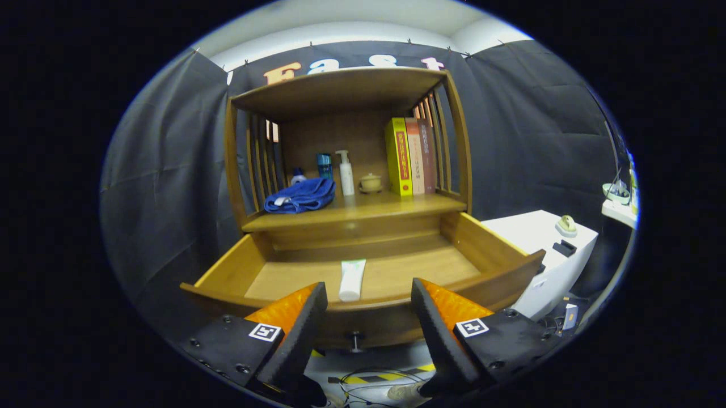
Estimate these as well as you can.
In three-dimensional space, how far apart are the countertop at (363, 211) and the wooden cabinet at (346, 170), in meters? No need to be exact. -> 0.30 meters.
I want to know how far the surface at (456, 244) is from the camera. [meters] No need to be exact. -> 0.42 meters.
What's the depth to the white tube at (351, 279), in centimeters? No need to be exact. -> 35 centimeters.
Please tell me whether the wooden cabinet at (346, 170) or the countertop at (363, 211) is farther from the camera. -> The wooden cabinet.
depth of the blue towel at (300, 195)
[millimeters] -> 489 millimeters.
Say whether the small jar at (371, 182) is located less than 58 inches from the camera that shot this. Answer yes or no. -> Yes.
